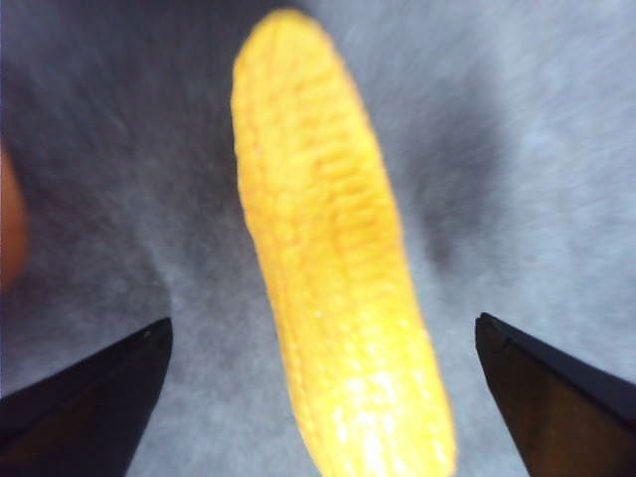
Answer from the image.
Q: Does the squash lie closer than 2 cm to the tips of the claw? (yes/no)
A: No.
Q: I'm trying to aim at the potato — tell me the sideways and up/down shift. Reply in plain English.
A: Translate 7.0 cm left and 4.1 cm up.
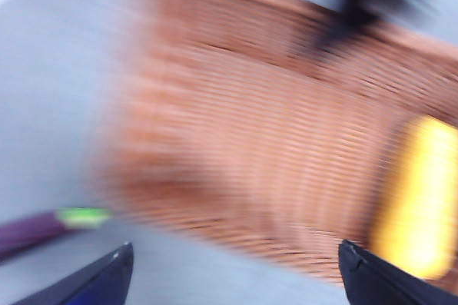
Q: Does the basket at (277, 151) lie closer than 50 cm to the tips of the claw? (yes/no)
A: Yes.
